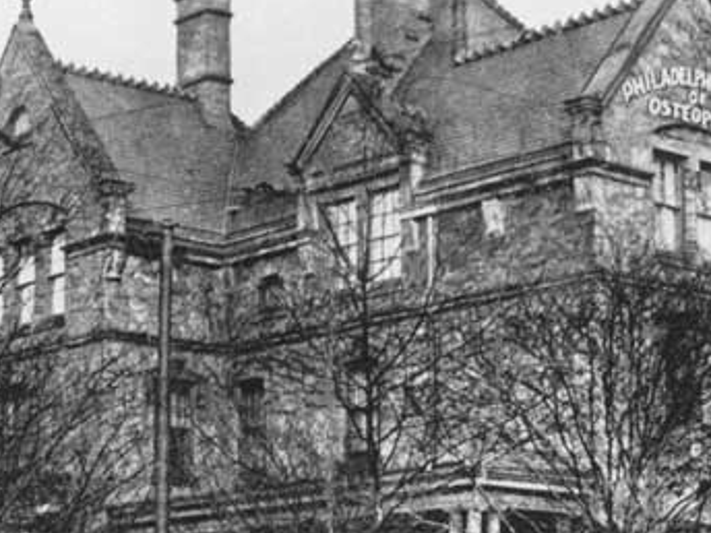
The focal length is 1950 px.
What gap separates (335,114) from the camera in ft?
121

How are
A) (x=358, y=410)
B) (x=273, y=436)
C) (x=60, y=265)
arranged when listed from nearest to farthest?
(x=358, y=410) → (x=273, y=436) → (x=60, y=265)

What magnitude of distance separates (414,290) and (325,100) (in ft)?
22.6

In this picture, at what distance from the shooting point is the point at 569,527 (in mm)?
29157

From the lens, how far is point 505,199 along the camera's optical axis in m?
34.1

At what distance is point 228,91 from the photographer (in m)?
43.9

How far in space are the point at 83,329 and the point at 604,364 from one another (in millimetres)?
16058

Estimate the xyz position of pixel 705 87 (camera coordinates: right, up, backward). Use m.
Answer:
(6.29, 3.21, -35.09)

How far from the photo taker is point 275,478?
2663cm

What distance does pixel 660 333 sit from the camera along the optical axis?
1049 inches

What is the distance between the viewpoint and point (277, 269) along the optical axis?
38.6 m

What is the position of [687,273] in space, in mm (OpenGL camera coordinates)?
(5516, -120, -32510)

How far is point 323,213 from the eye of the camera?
113 ft

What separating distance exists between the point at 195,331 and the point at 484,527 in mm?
11133

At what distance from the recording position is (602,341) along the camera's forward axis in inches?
994

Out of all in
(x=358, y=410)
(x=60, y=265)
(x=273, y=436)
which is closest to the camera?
(x=358, y=410)

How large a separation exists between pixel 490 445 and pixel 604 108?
7.11 metres

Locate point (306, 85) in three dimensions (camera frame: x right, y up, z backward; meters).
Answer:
(-1.05, 3.93, -42.38)

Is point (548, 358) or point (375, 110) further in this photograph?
point (375, 110)

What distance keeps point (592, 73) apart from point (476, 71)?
374 centimetres

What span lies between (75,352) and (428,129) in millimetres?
8327

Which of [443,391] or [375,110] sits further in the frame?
[375,110]

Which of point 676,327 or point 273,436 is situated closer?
point 676,327
